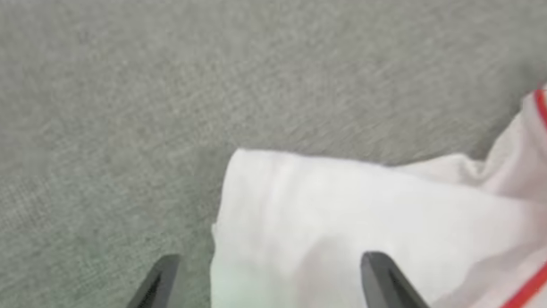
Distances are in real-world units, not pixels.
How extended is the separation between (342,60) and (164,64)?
0.208 feet

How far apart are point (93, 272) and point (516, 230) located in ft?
0.417

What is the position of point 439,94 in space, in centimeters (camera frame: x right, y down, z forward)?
(5.9, -2.1, 16.0)

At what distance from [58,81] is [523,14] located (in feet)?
0.570

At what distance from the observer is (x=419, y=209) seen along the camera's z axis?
0.124 m

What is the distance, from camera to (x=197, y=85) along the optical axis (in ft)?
0.519

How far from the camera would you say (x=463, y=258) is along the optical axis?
0.392 ft

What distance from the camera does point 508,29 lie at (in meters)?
0.170

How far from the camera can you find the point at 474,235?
12.1 centimetres

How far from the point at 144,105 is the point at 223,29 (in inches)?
1.58

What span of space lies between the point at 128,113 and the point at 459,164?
11.2 centimetres

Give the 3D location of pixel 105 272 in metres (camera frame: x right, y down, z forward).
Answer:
(-0.053, 0.037, 0.137)

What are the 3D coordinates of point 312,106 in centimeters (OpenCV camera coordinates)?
(1.4, -1.6, 15.6)

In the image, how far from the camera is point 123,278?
5.37 inches

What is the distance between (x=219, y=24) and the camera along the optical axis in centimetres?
16.7

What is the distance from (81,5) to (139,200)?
0.079m

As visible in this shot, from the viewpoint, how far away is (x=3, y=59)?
161 millimetres

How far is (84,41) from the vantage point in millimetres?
164
